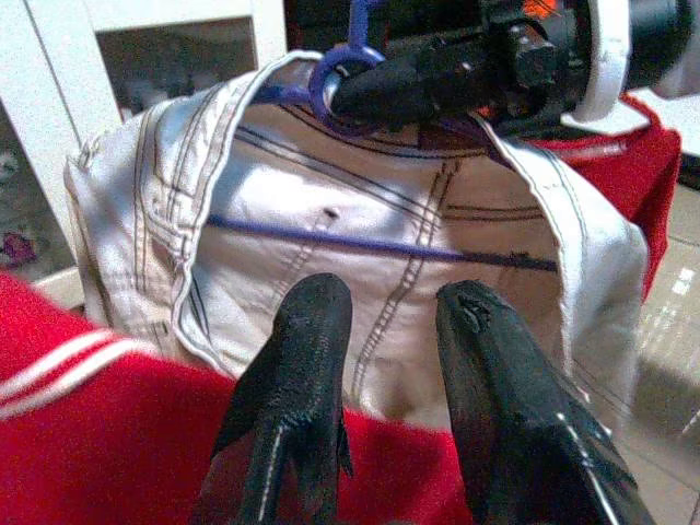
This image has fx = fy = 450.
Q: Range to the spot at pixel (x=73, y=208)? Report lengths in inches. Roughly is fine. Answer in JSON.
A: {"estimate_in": 9}
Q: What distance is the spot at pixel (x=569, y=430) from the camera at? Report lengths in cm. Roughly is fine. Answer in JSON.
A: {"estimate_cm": 6}
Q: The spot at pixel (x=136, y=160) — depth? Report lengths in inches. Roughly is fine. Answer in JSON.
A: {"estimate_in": 9}
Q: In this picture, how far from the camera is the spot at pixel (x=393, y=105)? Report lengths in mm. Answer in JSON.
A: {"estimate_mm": 201}
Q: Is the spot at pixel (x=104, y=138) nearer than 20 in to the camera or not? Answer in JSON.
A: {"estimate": true}
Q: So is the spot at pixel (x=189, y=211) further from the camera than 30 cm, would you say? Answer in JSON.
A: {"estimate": false}
